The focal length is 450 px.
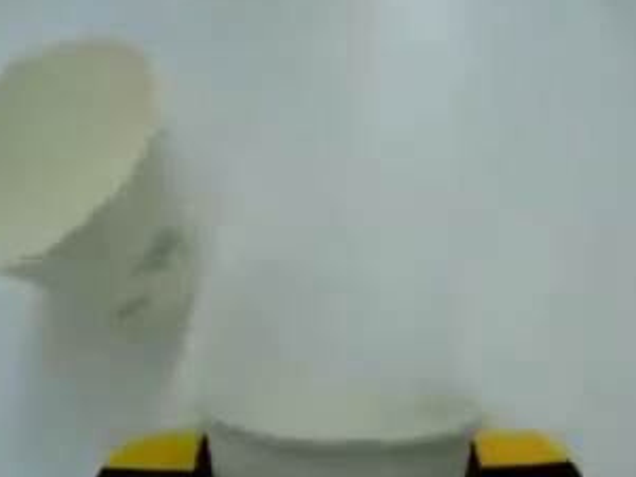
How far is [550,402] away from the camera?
0.139 metres

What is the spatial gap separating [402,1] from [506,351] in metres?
0.200

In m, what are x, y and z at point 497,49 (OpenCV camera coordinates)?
(0.097, -0.102, 0.215)

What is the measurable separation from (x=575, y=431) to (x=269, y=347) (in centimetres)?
11.6

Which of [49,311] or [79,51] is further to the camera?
[49,311]

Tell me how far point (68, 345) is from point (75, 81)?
103mm

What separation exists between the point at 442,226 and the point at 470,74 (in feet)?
0.294

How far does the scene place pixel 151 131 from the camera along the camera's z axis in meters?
0.096

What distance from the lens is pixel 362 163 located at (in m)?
0.184

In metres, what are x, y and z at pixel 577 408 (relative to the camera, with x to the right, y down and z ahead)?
(0.095, 0.062, 0.137)

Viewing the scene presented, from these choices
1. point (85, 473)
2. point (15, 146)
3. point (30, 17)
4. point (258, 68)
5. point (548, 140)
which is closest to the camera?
point (15, 146)

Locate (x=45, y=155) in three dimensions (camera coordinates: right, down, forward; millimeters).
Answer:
(-67, -20, 95)

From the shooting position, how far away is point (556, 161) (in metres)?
0.183

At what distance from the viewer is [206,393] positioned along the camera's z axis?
146 millimetres

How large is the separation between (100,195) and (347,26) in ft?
0.596

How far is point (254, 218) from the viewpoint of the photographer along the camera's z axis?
0.573 ft

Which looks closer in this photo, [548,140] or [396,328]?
[396,328]

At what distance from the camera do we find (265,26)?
0.227 meters

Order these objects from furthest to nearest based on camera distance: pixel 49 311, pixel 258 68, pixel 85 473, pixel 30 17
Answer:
pixel 30 17 → pixel 258 68 → pixel 49 311 → pixel 85 473

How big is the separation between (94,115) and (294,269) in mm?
91

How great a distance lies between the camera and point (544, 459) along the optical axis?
85 millimetres

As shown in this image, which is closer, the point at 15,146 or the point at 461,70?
the point at 15,146

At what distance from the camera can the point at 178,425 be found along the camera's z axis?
14.0 centimetres
